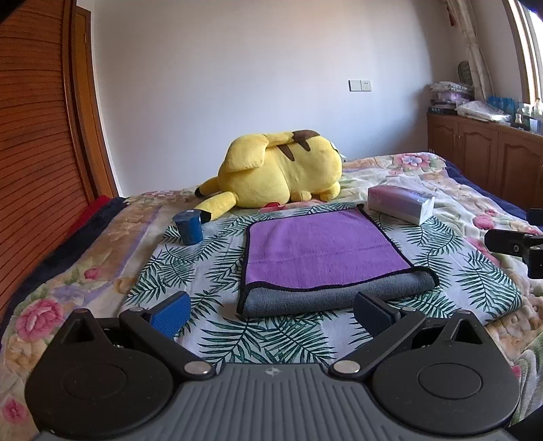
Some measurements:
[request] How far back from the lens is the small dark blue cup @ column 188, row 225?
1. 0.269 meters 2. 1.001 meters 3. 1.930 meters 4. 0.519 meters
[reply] 4
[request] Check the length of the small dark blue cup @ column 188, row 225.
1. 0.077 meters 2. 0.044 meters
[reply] 1
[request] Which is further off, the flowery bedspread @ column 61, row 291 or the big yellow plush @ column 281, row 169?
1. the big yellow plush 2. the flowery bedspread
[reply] 1
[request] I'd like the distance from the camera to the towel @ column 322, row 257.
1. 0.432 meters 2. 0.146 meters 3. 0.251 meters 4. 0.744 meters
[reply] 1
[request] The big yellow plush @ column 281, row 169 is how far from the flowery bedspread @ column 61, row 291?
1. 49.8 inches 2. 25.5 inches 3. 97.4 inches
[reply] 2
